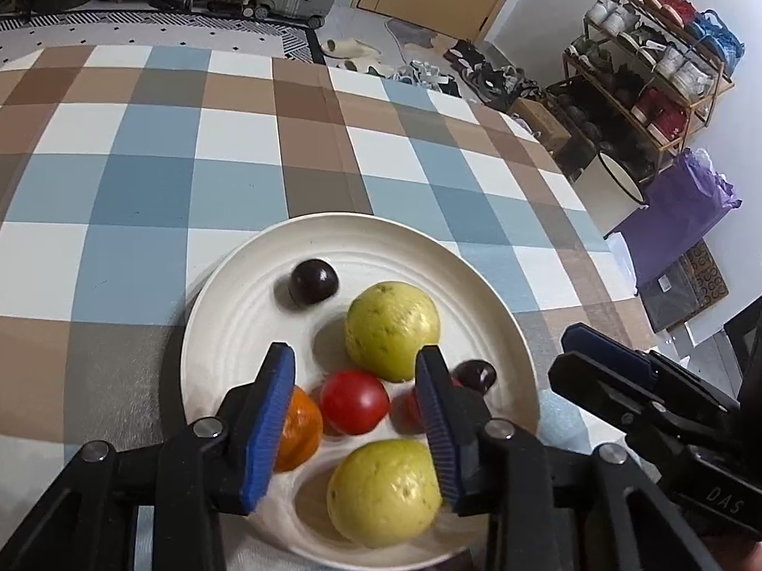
Edge to edge, how wide is the dark plum at (312, 281)? Reply in plain English.
Approximately 2.6 centimeters.
What depth does the camera see the dark plum at (312, 281) at? Reply in plain English.
Depth: 20.2 centimeters.
Can you tell how far the plate is from the camera? Reply in plain English.
19.1 centimeters, roughly.
